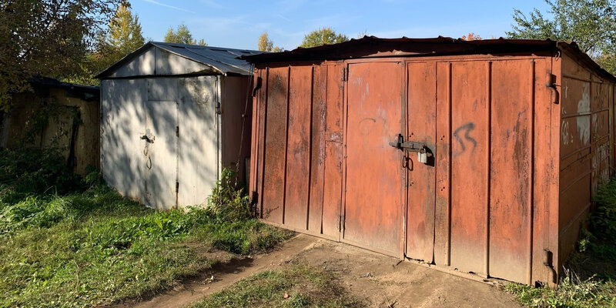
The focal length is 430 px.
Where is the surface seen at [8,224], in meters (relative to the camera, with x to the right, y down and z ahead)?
(-4.73, 1.11, 6.86)

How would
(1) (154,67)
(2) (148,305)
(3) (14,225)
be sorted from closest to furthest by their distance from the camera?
1. (2) (148,305)
2. (3) (14,225)
3. (1) (154,67)

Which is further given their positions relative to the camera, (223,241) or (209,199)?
(209,199)

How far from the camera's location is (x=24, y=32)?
9.52 m

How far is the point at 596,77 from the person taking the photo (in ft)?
21.1

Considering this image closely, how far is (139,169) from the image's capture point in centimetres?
859

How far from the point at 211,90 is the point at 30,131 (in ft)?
19.8

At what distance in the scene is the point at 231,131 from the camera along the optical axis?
282 inches

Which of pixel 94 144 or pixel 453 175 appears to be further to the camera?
pixel 94 144

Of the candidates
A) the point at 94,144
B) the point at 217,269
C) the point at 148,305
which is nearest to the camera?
the point at 148,305

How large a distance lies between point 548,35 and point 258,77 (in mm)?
18222

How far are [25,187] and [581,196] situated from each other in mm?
9809

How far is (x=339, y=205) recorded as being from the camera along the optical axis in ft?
19.6

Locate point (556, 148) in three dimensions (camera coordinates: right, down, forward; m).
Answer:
(2.43, -0.06, 4.25)

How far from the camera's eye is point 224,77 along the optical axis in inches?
276

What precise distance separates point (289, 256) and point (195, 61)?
3639mm

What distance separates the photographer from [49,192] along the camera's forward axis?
9125 millimetres

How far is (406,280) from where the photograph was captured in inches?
191

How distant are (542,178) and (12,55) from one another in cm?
1044

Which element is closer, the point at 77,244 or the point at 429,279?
the point at 429,279

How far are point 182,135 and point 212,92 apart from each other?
1099mm

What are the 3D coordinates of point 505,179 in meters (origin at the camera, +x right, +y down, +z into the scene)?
(2.08, 0.27, 4.57)

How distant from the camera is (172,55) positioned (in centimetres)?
770
